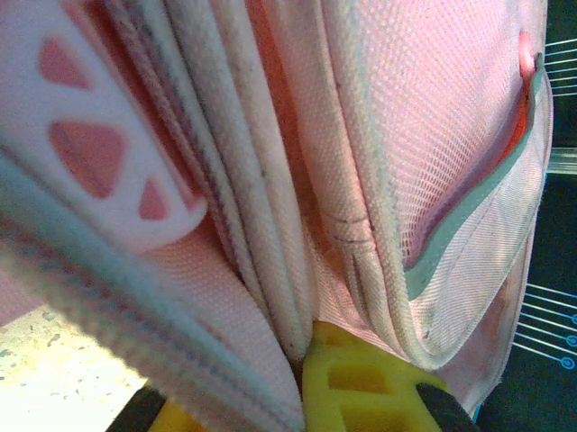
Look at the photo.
What distance separates the surface at (499, 393) from the surface at (52, 329)?
Answer: 69.9 centimeters
closer one? the surface at (279, 309) / the surface at (60, 400)
Answer: the surface at (279, 309)
The surface at (342, 144) and the surface at (499, 393): which of them is farther from the lens?
Answer: the surface at (499, 393)
How far into the scene is the surface at (52, 329), counting from the camera?
Answer: 12.4 centimeters
need distance the surface at (279, 309) to the surface at (53, 404)
Answer: 11.6 centimeters
Would you say the surface at (343, 161) or the surface at (53, 404) is farther from the camera?
Answer: the surface at (53, 404)
